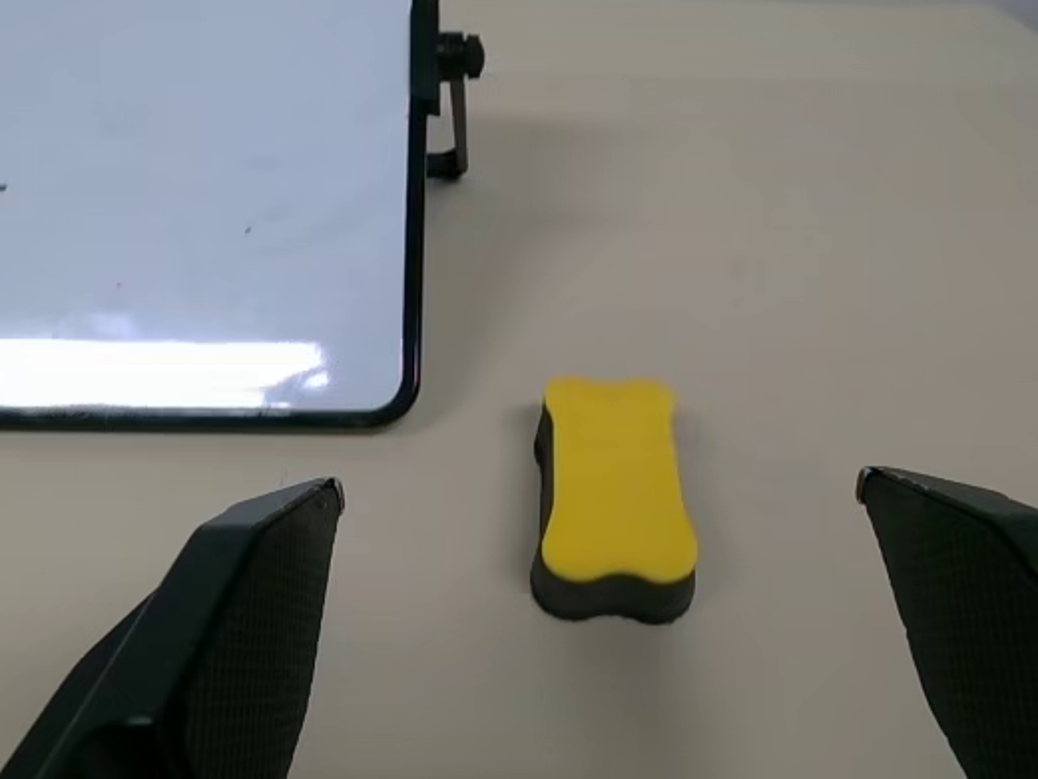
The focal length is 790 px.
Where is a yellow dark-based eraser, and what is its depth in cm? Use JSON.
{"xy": [616, 554], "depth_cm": 18.0}
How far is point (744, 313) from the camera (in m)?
0.265
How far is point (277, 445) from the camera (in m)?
0.217
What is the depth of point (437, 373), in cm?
24.1
